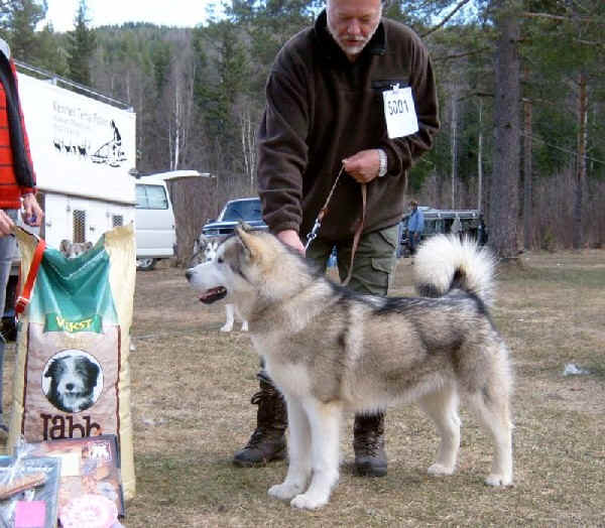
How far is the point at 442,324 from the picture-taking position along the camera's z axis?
304 centimetres

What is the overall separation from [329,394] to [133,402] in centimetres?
216

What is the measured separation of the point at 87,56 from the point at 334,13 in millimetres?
38842

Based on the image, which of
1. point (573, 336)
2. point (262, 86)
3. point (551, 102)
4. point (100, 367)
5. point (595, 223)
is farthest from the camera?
point (595, 223)

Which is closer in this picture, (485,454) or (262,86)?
(485,454)

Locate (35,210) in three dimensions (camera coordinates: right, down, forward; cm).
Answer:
(-124, -25, 340)

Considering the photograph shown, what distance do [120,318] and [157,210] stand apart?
12.8m

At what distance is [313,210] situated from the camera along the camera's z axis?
3.39 metres

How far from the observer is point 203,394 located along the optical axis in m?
4.82

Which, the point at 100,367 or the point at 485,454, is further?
the point at 485,454

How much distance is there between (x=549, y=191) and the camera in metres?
28.4

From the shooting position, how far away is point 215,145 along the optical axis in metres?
40.0

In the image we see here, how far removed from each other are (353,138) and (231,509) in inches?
65.4

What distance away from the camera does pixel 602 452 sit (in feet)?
11.6

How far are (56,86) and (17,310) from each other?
18.4ft

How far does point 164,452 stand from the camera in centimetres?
353

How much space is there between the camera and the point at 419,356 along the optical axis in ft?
9.80

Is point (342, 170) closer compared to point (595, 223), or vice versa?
point (342, 170)

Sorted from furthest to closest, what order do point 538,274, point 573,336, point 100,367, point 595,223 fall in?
point 595,223 → point 538,274 → point 573,336 → point 100,367

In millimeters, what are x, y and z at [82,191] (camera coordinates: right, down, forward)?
(-2360, -772, 7863)

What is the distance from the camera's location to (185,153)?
3772cm

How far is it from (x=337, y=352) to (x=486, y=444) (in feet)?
4.20

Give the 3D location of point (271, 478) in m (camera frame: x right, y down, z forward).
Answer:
(-0.14, 0.94, 3.22)
